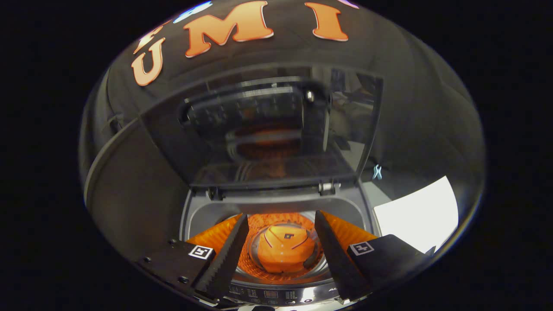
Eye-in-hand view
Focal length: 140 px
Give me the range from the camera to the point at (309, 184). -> approx. 0.284 metres
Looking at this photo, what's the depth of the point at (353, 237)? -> approx. 0.084 metres
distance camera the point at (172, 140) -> approx. 0.209 metres
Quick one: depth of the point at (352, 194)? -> approx. 0.254 metres
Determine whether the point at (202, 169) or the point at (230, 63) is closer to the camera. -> the point at (202, 169)
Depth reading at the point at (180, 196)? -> approx. 0.264 metres
